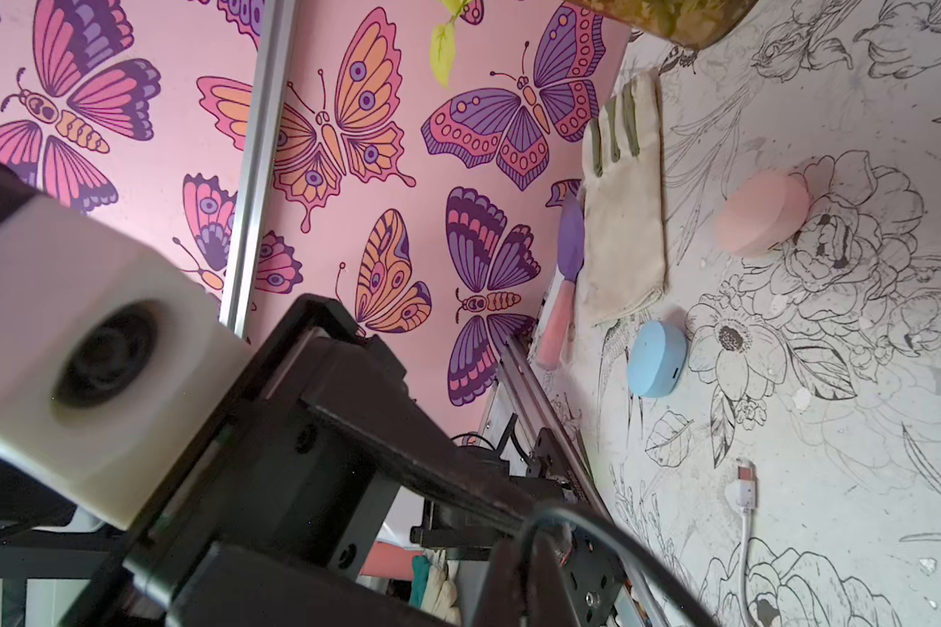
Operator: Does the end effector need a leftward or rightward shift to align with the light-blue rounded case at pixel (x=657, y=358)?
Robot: right
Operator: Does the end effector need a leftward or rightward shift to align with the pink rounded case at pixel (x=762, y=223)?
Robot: right
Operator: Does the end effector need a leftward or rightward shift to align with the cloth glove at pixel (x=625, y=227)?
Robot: right
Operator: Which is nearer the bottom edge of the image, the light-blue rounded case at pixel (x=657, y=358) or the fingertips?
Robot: the fingertips
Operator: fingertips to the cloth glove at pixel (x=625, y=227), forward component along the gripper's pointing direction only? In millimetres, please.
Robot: 391
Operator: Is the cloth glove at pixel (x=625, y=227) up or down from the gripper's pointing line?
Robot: down
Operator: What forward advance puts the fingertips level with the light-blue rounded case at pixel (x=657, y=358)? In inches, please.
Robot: 9.7
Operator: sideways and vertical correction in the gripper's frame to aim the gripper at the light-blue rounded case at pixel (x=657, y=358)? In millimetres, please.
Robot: 102 right; 113 down
